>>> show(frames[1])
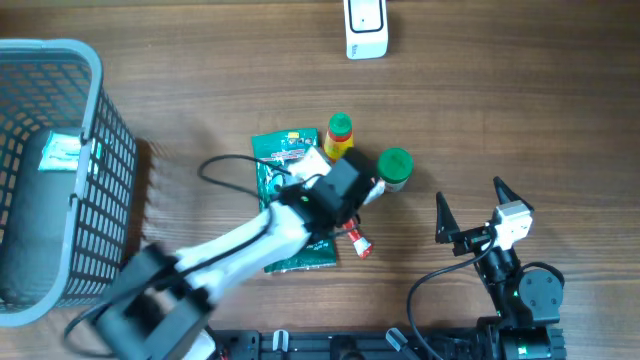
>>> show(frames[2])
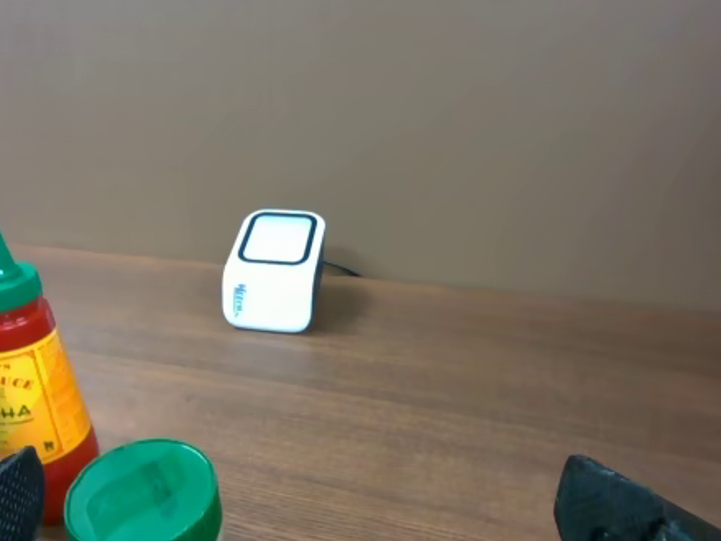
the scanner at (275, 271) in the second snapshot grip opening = 3.6 inches.
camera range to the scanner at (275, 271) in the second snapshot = 20.2 inches.
